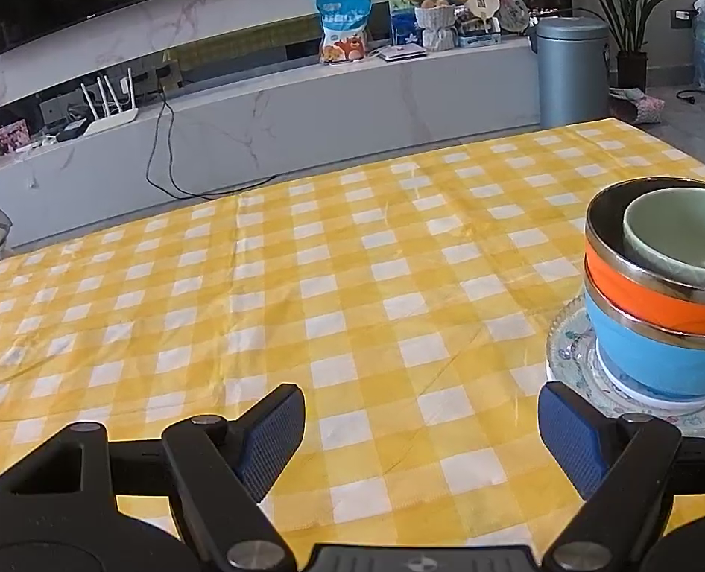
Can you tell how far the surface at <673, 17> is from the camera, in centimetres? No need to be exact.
183cm
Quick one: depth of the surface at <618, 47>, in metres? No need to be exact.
1.75m
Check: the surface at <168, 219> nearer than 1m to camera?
Yes
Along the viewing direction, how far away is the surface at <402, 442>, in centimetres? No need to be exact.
30cm
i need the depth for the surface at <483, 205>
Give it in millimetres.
521mm
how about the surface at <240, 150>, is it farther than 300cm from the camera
No
